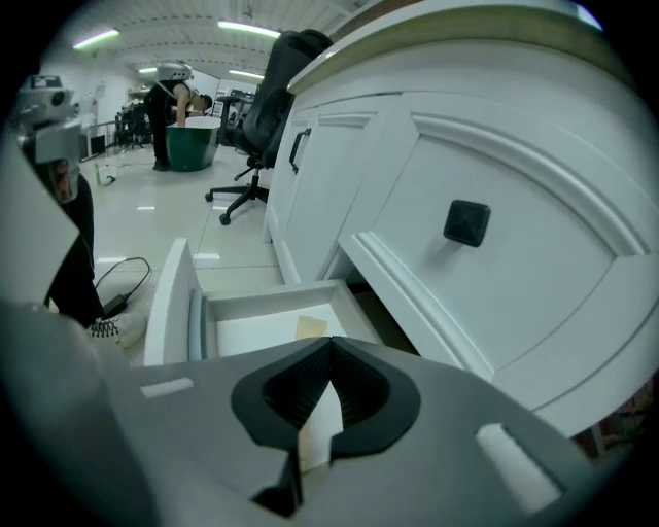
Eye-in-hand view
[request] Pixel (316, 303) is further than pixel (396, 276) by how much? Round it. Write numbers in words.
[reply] fourteen centimetres
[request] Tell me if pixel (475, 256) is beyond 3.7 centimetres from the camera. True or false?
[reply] true
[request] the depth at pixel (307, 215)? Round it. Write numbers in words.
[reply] thirty-four centimetres
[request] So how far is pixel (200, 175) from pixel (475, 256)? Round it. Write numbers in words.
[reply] two hundred eighteen centimetres
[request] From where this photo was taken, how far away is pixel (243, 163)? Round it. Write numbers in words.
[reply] one hundred eighty-seven centimetres
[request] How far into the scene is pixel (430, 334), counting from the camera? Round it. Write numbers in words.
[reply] twelve centimetres
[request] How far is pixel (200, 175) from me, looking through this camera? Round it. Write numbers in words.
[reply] one hundred twenty-nine centimetres
